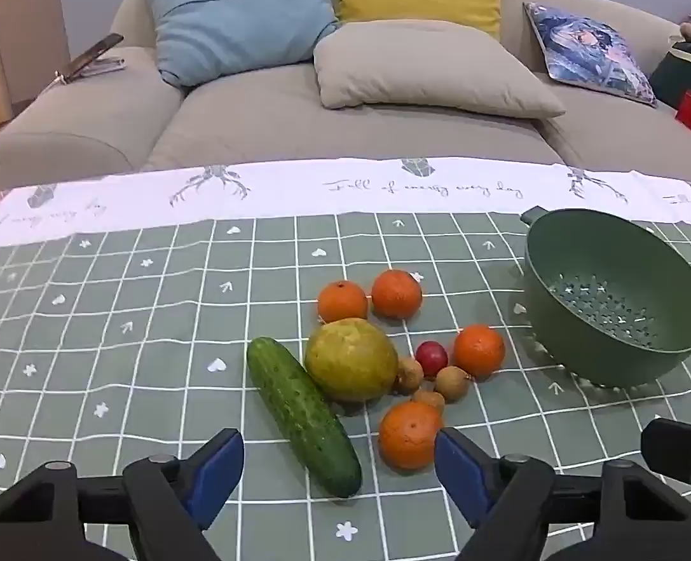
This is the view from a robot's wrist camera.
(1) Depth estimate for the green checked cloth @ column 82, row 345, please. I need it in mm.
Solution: Approximately 389 mm
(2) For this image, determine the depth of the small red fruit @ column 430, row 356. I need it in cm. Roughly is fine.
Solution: Approximately 37 cm
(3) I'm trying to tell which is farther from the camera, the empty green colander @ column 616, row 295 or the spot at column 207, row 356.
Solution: The empty green colander @ column 616, row 295
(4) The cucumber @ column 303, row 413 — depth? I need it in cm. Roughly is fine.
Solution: Approximately 31 cm
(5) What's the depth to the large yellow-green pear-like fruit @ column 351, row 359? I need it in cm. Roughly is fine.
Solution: Approximately 32 cm
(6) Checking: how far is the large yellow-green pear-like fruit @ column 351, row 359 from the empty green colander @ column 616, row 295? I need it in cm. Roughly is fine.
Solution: Approximately 32 cm
